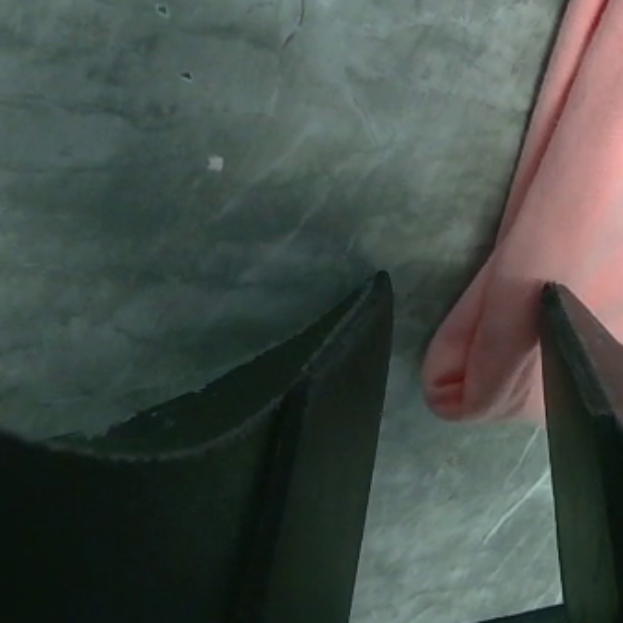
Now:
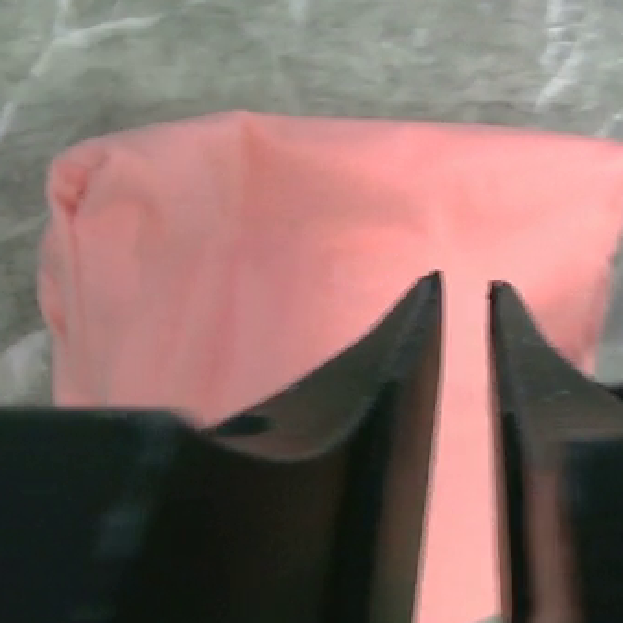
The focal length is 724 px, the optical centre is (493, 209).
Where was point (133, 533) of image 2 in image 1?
on the gripper
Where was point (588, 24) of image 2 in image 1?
out of view
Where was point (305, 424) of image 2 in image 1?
on the gripper
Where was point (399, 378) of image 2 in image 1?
on the gripper
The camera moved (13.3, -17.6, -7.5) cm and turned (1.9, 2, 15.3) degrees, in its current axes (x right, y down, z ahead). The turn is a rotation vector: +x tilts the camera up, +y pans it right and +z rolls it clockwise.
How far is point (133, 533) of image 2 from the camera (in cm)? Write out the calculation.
In image 1: it moves with the camera, so can't triangulate
Depth by eye: about 3.2 cm
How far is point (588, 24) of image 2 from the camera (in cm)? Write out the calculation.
In image 1: out of view, so can't triangulate
Depth by eye: about 35.6 cm
